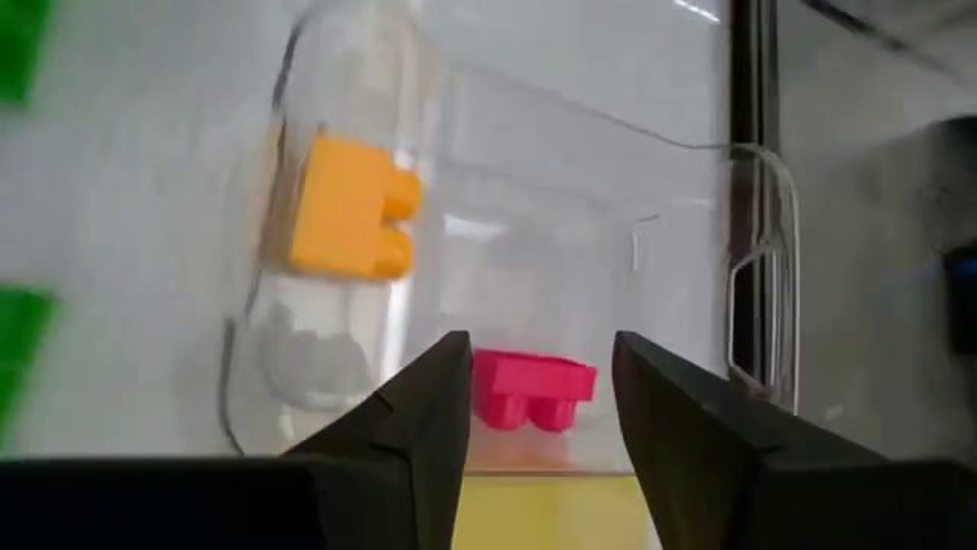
the green block at column 28, row 306 side relative to gripper (left/right): left
